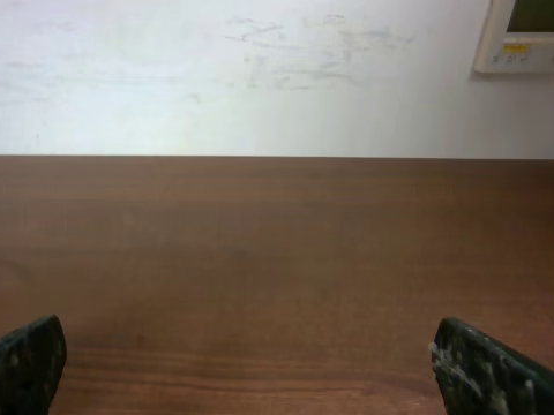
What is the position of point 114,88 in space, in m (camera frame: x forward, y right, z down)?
(0.550, -0.246, -0.182)

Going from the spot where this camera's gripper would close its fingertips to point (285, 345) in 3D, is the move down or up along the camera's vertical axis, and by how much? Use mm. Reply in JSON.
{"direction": "down", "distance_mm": 75}

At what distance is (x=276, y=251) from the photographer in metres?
0.402

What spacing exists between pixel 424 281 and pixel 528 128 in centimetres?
41.1

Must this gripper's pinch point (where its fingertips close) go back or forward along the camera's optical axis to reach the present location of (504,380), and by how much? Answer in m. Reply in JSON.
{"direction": "back", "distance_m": 0.021}

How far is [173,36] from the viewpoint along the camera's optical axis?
1.704 feet

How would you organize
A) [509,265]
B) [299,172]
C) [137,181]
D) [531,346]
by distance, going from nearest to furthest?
[531,346] → [509,265] → [137,181] → [299,172]

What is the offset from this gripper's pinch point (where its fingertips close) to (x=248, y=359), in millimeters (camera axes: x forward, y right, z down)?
(191, -15, 81)

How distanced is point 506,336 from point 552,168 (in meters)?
0.422

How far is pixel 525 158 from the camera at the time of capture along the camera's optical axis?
650mm

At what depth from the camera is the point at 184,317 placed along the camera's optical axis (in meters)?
0.317

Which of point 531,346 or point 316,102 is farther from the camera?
point 316,102

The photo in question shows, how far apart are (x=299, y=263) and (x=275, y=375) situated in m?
0.133

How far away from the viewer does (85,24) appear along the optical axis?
50.4cm

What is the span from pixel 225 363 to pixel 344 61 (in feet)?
1.478

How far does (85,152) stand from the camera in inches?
23.63

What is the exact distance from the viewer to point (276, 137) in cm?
60.7

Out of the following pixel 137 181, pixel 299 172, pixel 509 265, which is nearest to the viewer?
pixel 509 265

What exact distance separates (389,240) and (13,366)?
1.319 feet

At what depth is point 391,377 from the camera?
0.915 feet

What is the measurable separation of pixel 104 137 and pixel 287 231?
35.8 centimetres

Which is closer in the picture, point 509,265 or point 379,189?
point 509,265

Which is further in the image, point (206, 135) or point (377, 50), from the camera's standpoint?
point (206, 135)

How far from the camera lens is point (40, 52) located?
0.518 meters

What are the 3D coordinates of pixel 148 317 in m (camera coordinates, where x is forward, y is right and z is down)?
(0.314, -0.111, 0.095)

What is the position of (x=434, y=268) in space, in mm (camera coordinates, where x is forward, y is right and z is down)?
(392, 159, 61)

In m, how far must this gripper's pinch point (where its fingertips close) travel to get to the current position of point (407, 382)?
0.228
